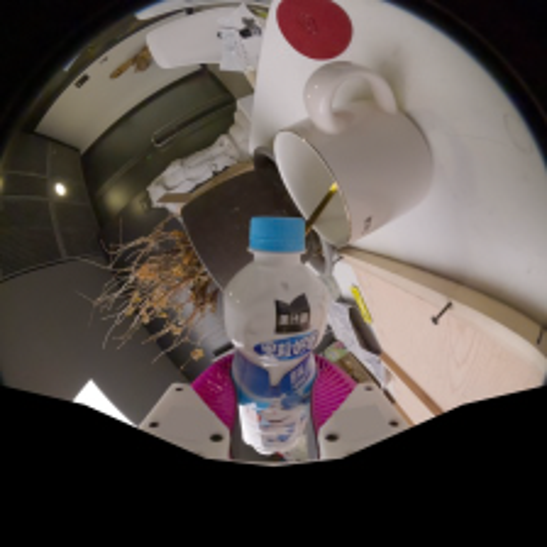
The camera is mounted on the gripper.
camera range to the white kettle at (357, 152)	8.5 centimeters.
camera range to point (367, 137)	8.4 centimeters.
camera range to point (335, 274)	48.1 centimeters.
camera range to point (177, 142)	233.5 centimeters.
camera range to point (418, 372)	26.5 centimeters.
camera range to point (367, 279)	31.4 centimeters.
